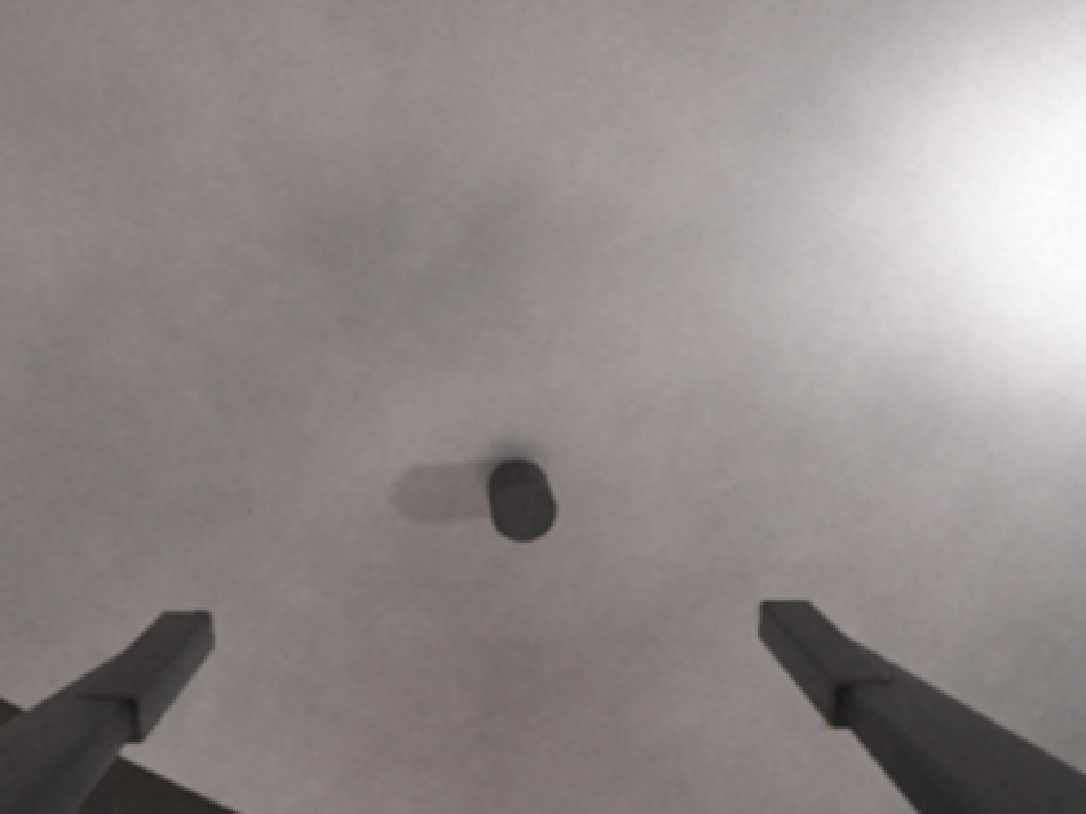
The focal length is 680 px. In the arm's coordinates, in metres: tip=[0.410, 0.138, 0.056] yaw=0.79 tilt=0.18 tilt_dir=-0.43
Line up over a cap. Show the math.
Cap: at (521, 500)
Spot straight below the gripper: (461, 405)
Gap right in the image ≈ 0.020 m
Gap up in the image ≈ -0.029 m
Image right, in the arm's axes = (cos(yaw), sin(yaw)) = (cos(0.79), sin(0.79)) = (0.704, 0.710)
Image up, in the arm's axes = (-sin(yaw), cos(yaw)) = (-0.710, 0.704)
Move = gap right × image right + gap up × image up = 0.020 × (0.704, 0.710) + (-0.029) × (-0.710, 0.704) = (0.035, -0.006) m
New position = tip + move = (0.410, 0.138) + (0.035, -0.006) = (0.445, 0.132) m
Distance to move = √(0.035² + (-0.006)²) = 0.036 m
Already lined up (within 0.02 m)? 0.036 ≥ 0.02, so no
